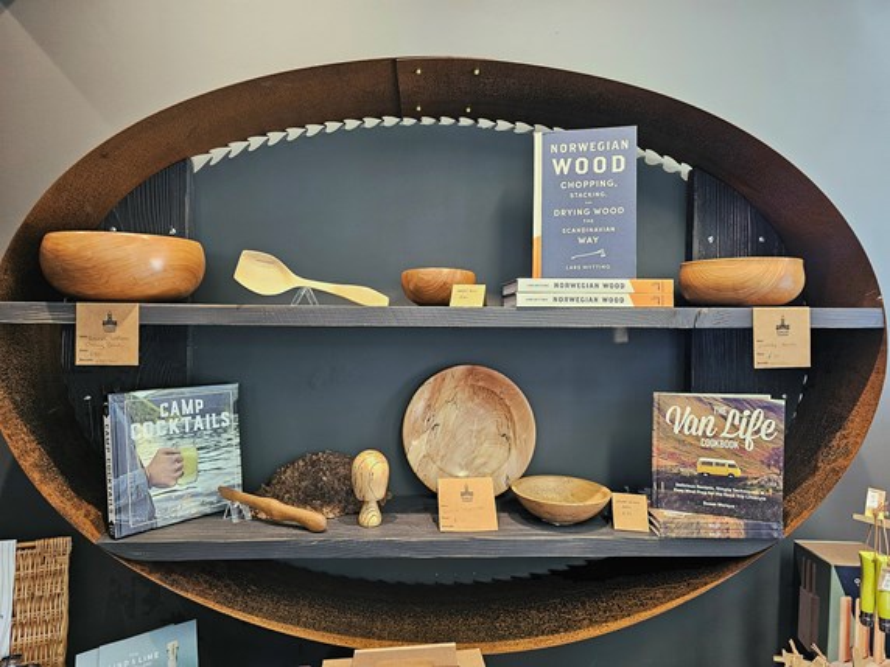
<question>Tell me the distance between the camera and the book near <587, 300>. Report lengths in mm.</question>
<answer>~994mm.</answer>
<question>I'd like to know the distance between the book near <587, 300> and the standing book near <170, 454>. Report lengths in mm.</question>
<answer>~638mm.</answer>
